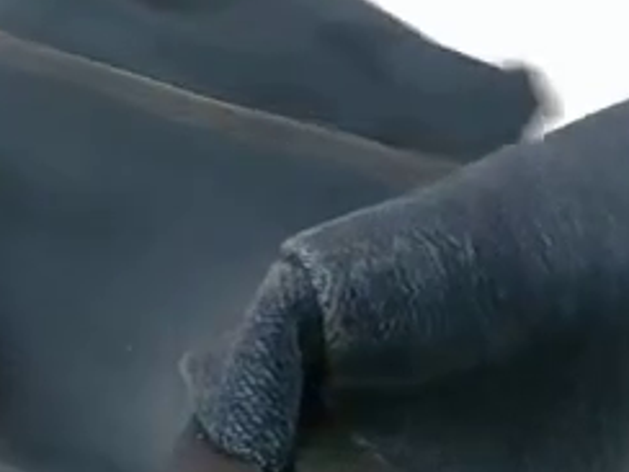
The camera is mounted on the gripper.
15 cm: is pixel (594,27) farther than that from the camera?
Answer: Yes.
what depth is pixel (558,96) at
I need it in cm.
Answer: 31.8 cm.
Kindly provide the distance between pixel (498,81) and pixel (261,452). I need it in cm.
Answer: 26.2 cm.
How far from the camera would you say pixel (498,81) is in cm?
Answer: 32.3 cm.
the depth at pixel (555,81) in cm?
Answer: 32.0 cm.
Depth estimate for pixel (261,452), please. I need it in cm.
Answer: 8.3 cm.
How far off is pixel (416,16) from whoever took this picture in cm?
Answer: 34.5 cm.
